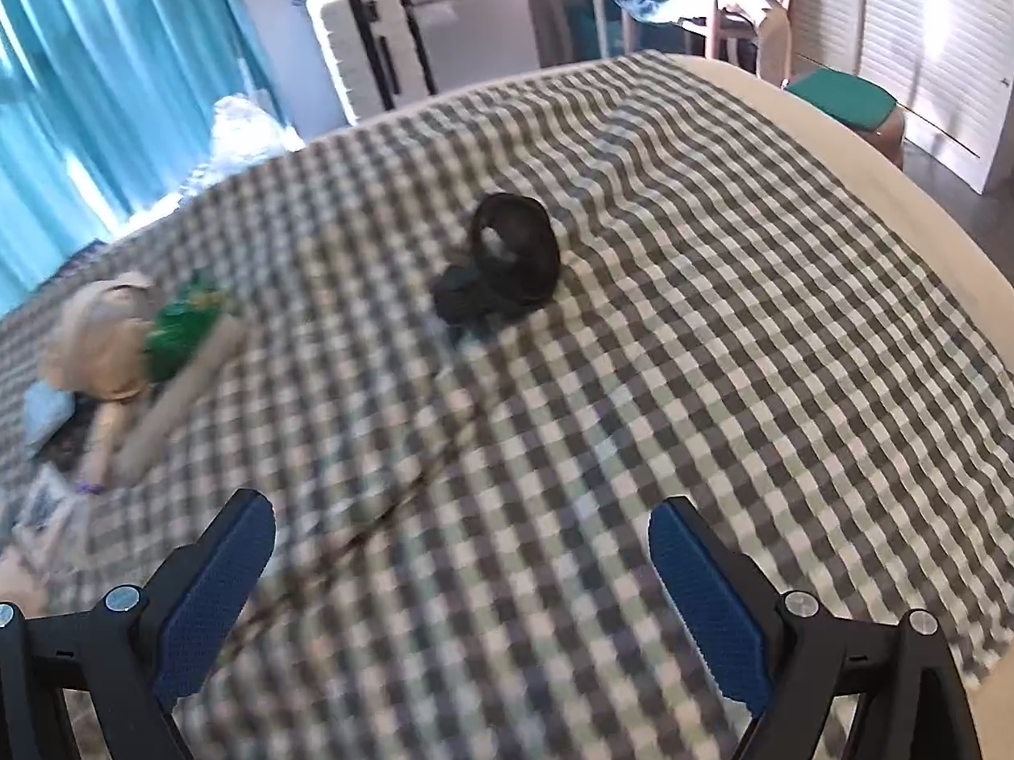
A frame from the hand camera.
Operator: What's your best estimate of how long the small black fan is?
1) 3 inches
2) 6 inches
Robot: 1
Operator: How far is the small black fan @ column 505, row 261 from the checked cloth @ column 707, row 382?
1) 47 inches
2) 10 inches
3) 4 inches
4) 21 inches
Robot: 3
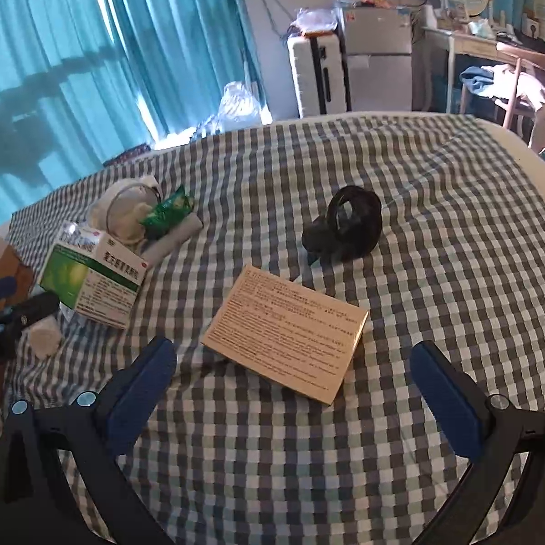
Operator: How far is the black tape roll @ column 348, row 226 from the tan flat box @ column 290, row 326?
1) 1 inch
2) 4 inches
3) 2 inches
Robot: 2
